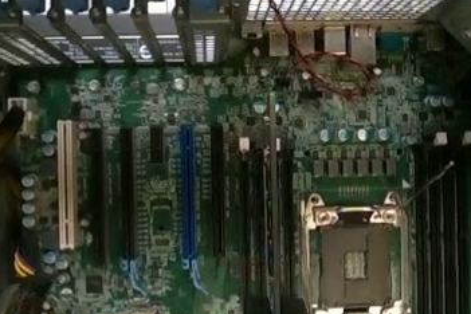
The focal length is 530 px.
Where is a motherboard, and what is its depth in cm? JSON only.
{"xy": [142, 159], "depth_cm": 36.8}
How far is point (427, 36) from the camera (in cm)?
35.9
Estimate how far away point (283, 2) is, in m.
0.299
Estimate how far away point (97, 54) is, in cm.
33.0
